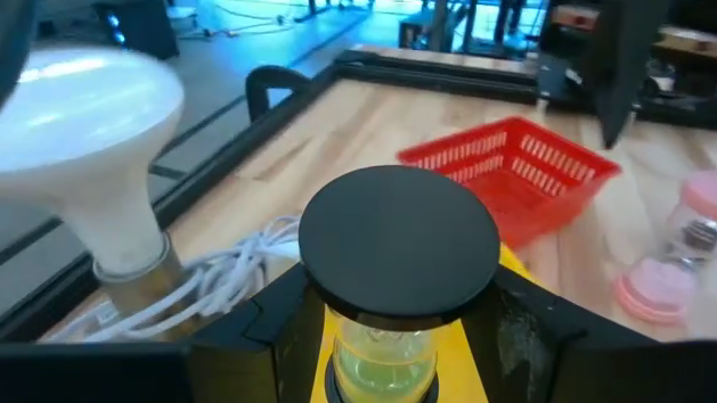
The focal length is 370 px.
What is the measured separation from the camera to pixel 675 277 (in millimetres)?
244

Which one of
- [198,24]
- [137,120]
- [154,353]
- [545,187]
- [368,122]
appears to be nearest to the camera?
[154,353]

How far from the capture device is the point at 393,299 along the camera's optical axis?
7.0cm

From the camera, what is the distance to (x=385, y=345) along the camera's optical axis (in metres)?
0.096

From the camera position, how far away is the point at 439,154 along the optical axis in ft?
1.101

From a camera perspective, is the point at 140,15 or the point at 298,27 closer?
the point at 140,15

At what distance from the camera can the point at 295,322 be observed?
70 millimetres

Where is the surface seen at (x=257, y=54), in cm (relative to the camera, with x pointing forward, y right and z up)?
(337.9, -92.9, 135.1)

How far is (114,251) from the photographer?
0.176 meters

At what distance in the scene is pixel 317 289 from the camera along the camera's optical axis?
0.073m

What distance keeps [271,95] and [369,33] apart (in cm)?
362.1

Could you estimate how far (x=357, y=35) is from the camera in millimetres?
3732

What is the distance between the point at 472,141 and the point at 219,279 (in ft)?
0.830

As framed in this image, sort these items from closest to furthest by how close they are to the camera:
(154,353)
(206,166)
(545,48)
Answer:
(154,353)
(545,48)
(206,166)

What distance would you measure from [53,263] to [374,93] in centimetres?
153.0

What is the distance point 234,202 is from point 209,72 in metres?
3.099

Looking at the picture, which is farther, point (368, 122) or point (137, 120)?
point (368, 122)

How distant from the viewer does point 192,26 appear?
12.648 ft

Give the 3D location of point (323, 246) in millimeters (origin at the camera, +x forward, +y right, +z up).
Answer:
(77, -7, -9)

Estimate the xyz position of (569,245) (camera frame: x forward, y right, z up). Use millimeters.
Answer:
(307, 177, -37)

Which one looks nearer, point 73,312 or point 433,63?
point 73,312

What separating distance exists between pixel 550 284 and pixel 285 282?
25.6cm

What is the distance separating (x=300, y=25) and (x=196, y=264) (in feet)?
14.584
